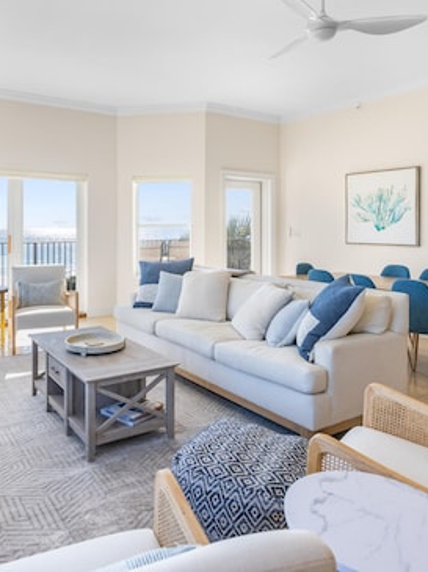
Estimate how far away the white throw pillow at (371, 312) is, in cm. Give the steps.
Edge pixels: (371, 290), (371, 333)
Real size ≈ 27.4 cm
Apparent size = 333 − 290 = 43 px
Focal length ≈ 460 px
Distance from the camera = focal length × real size / apparent size = 460 × 27.4 / 43 = 293.1 cm
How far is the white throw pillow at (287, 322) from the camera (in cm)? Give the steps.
Edge pixels: (296, 299), (276, 346)
Real size ≈ 33.9 cm
Apparent size = √((296 − 276)² + (346 − 299)²) = 51 px
Distance from the camera = focal length × real size / apparent size = 460 × 33.9 / 51 = 305.8 cm
